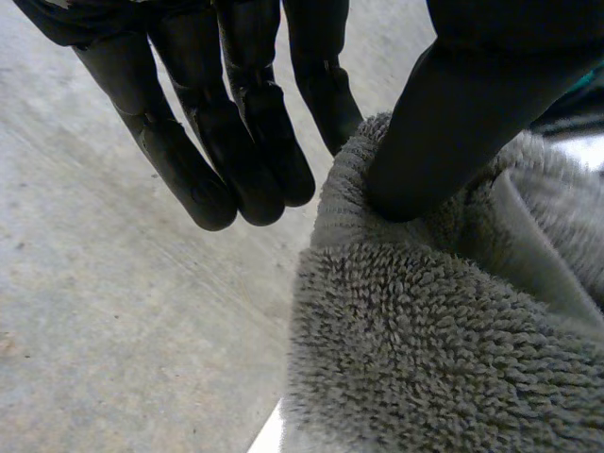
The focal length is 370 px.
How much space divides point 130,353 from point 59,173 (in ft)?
0.99

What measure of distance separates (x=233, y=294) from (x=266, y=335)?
0.321 ft

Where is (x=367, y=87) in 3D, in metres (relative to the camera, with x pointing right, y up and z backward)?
(0.148, 0.326, -0.844)

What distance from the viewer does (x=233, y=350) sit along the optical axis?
65.0 centimetres

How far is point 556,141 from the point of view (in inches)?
21.95

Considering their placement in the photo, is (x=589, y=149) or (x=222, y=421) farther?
(x=222, y=421)

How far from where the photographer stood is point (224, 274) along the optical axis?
25.91 inches

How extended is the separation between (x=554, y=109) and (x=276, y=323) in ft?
1.86

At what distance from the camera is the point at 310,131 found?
0.77m

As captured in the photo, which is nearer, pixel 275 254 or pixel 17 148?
pixel 17 148

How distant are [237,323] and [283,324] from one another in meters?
0.09

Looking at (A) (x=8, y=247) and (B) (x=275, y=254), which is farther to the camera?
(B) (x=275, y=254)

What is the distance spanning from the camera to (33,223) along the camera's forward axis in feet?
1.78

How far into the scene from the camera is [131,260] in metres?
0.60

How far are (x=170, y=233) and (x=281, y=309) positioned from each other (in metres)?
0.24

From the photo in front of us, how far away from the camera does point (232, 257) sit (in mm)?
668

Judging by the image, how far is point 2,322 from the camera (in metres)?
0.52

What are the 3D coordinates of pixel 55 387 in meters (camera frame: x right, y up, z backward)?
(-0.361, -0.230, -0.534)

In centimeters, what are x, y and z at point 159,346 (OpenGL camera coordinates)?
(-23.4, -19.1, -60.0)

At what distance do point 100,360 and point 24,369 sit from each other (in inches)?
3.76

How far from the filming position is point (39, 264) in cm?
54.2
